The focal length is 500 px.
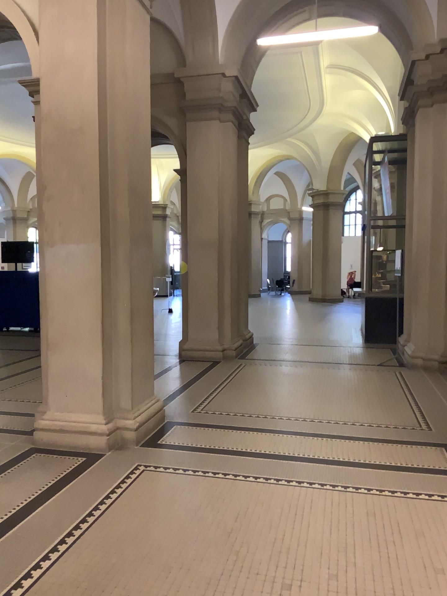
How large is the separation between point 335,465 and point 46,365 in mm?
2581

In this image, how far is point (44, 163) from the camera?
167 inches

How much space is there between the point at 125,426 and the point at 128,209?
6.16ft

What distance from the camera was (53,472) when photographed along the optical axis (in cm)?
375

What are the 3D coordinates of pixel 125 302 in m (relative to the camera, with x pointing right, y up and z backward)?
(-0.85, -0.10, -4.32)

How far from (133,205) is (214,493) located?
2419 mm

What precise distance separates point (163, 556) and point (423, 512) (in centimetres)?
167

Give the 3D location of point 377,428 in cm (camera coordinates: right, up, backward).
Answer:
(145, -128, -464)

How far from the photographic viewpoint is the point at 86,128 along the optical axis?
4.16 metres

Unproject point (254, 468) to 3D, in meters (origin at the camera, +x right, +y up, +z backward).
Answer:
(0.24, -1.36, -3.82)

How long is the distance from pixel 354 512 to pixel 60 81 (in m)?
3.98

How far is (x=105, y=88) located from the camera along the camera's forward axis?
4.22 m

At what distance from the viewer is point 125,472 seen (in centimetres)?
373

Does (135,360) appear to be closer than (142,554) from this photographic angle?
No

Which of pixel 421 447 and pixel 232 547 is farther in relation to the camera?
pixel 421 447

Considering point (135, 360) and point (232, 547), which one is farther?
point (135, 360)

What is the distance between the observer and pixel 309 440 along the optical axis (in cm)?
443

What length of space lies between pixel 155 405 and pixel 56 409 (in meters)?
0.90

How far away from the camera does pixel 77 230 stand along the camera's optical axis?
13.9ft

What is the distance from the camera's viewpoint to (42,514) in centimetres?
309

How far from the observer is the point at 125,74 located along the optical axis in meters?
4.24
